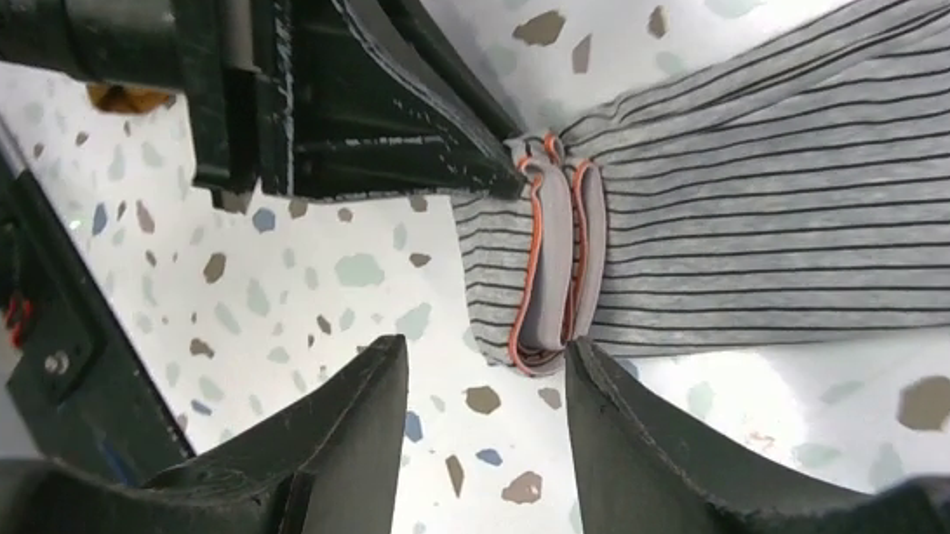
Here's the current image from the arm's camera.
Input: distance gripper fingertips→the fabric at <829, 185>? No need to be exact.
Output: Approx. 5 in.
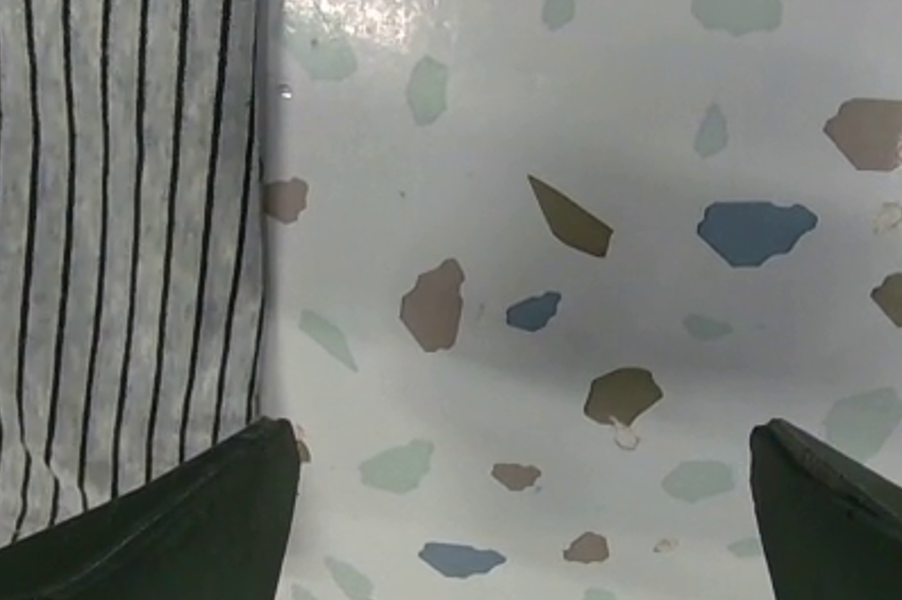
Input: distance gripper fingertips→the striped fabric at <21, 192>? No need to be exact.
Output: Approx. 4 in.
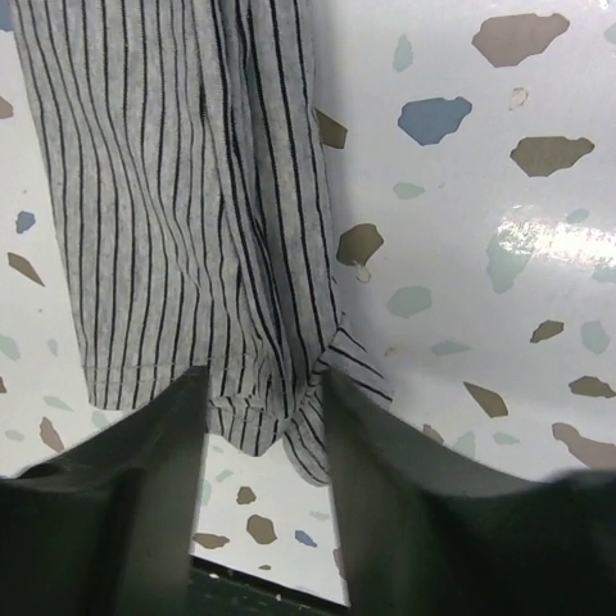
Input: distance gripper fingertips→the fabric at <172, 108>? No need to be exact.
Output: Approx. 3 in.
